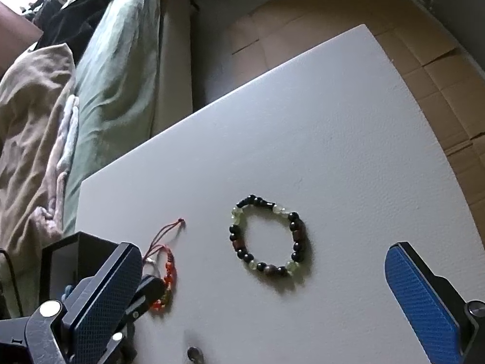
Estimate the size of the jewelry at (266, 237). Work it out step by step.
Physical span: about 5.1 cm
Edges: (254, 270), (279, 205)
Span in the image = sqrt((279 - 254)^2 + (270 - 205)^2) = 70 px
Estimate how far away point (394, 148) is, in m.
0.191
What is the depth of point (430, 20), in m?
0.712
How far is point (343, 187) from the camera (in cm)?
20.1
